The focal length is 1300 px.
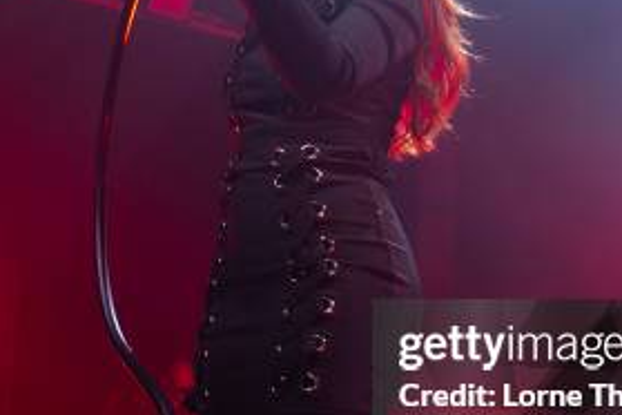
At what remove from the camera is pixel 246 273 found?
141 centimetres

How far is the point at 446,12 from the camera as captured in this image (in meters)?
1.58

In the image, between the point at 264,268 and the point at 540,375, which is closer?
the point at 264,268

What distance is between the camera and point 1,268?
160 inches

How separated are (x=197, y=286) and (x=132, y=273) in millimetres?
282

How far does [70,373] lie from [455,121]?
2.28 meters

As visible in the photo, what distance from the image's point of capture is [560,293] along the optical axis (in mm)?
5873

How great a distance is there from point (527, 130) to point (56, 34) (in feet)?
7.45

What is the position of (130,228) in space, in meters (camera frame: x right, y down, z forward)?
(-0.71, 0.08, 5.12)

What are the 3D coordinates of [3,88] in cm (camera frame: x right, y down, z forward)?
(-107, -42, 449)

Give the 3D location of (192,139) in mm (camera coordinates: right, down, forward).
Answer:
(-484, -278, 5321)

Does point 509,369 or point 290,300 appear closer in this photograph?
point 290,300

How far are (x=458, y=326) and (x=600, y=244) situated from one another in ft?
3.40

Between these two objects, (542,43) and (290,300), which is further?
(542,43)

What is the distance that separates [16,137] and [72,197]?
313 millimetres

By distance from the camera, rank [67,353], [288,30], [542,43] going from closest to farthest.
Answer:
[288,30] < [67,353] < [542,43]

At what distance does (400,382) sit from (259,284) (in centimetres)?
303

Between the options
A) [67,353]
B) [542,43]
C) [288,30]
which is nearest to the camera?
[288,30]

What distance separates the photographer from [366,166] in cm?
145

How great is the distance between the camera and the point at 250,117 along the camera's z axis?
149 cm

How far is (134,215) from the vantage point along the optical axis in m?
5.13

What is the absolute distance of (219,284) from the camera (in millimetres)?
1436

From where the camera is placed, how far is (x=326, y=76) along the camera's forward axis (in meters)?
1.33
